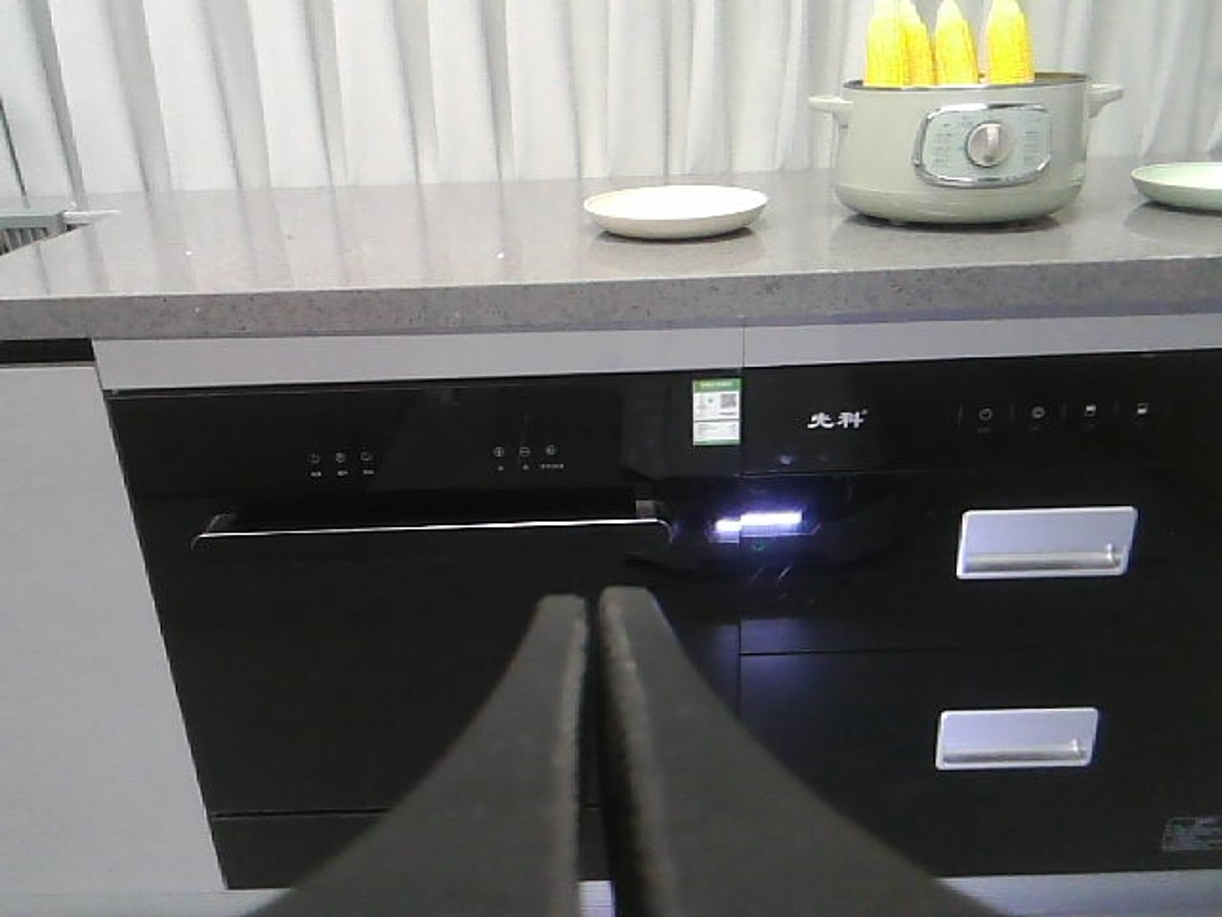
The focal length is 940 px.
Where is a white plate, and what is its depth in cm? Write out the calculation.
Position in the image: (631, 218)
Endpoints: (587, 212), (760, 212)
Size in the image = 760 − 587 = 173 px
Actual size ≈ 17.6 cm
Distance = focal length × actual size ÷ size in the image = 940 × 17.6 ÷ 173 = 95.6 cm
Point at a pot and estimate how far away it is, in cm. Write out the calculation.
Position in the image: (930, 153)
Endpoints: (966, 86), (972, 221)
Size in the image = √((972 − 966)² + (221 − 86)²) = 135 px
Actual size ≈ 12.3 cm
Distance = focal length × actual size ÷ size in the image = 940 × 12.3 ÷ 135 = 85.6 cm
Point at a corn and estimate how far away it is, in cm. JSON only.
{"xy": [1007, 37], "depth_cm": 98.3}
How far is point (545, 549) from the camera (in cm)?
91.3
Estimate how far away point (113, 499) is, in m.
0.899
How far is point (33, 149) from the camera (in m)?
1.399
